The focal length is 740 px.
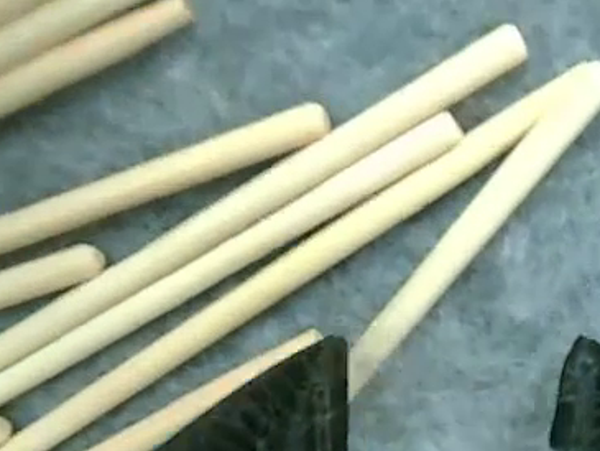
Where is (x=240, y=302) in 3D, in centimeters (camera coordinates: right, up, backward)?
(-1.0, -1.3, -12.7)

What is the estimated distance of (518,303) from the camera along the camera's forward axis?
0.122 m

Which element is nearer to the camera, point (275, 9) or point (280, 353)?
point (275, 9)

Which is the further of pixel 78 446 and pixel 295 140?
pixel 78 446

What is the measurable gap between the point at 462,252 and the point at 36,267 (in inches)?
2.81

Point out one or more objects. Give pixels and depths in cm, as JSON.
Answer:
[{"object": "slanted chopstick", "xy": [484, 213], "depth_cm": 11.2}]

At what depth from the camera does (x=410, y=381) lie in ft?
0.431

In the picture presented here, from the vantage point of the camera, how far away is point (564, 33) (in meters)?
0.105

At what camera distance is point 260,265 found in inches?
5.08

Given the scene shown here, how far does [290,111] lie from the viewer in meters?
0.115

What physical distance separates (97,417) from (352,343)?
50 mm

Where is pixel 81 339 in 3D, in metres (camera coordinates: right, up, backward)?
(-0.037, -0.020, -0.135)

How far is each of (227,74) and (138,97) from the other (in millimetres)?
15

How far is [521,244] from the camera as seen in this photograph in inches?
4.66

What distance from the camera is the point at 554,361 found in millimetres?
125

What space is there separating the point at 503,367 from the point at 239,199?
0.054 metres

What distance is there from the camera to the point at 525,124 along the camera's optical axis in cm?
10.8
